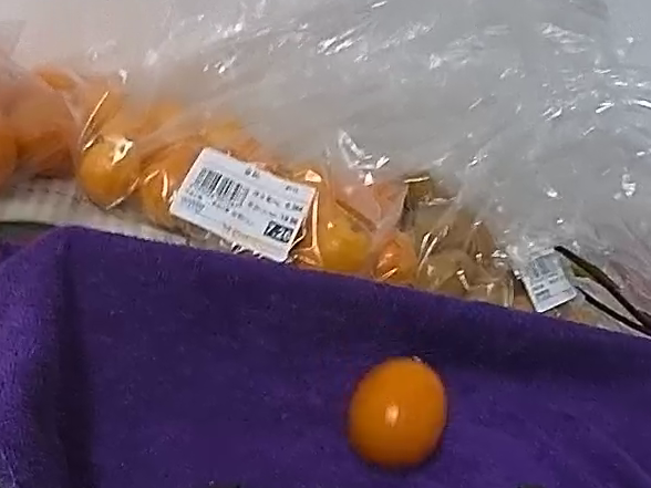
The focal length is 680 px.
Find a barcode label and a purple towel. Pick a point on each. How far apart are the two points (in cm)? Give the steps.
Barcode label: pixel (226, 196), depth ≈ 29.3 cm
Purple towel: pixel (134, 376), depth ≈ 20.5 cm
Gap in the image plane ≈ 7.4 cm
Depth gap = 29.3 - 20.5 = 8.8 cm
Straight-line distance = √(gap in the image plane² + depth gap²) = √(7.4² + 8.8²) = 11.5 cm
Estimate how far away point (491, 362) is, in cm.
28.8
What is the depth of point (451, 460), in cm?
24.5
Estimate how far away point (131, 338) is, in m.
0.207
